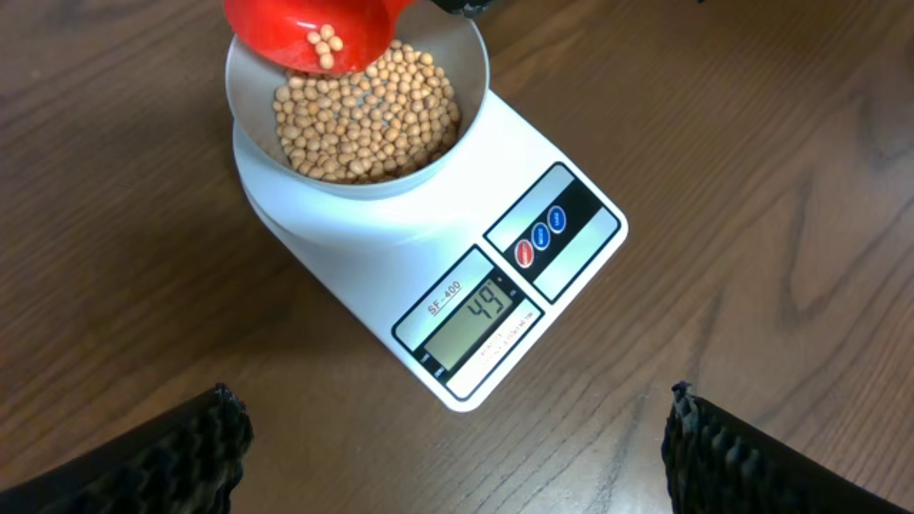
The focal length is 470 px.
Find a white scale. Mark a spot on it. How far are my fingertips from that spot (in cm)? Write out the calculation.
Where the fingertips would meet: pixel (456, 422), depth ~ 9.5 cm
White scale: pixel (459, 261), depth ~ 25.7 cm
Forward = object depth - fingertip depth = 25.7 - 9.5 = 16.2 cm
Right of the fingertips ~ 0.0 cm
Down from the fingertips ~ -3.1 cm
Straight-line distance = sqrt(forward**2 + right**2 + down**2) = sqrt(16.2**2 + 0.0**2 + (-3.1)**2) = 16.5 cm
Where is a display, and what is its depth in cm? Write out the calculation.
Location: (483, 307)
Edge pixels: (436, 358), (501, 290)
Size in pixels = sqrt((501 - 436)**2 + (358 - 290)**2) = 94 px
Physical size ~ 5.1 cm
Distance = focal length * physical size / size in pixels = 470 * 5.1 / 94 = 25.5 cm
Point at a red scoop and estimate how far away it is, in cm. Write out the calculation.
Location: (272, 23)
Edge pixels: (239, 37), (392, 37)
Size in pixels = 392 - 239 = 153 px
Physical size ~ 6.3 cm
Distance = focal length * physical size / size in pixels = 470 * 6.3 / 153 = 19.4 cm
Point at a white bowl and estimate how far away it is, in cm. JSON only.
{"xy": [443, 34], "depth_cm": 24.2}
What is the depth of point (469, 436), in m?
0.254
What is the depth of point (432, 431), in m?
0.253
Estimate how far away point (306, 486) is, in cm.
24.1
